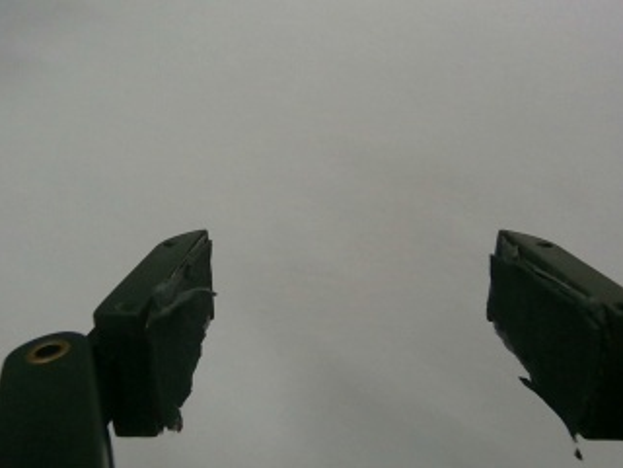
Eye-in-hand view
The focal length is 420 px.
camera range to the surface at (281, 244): 21.3 cm
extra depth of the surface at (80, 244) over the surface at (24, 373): 16.9 cm
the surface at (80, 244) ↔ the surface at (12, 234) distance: 4.6 cm
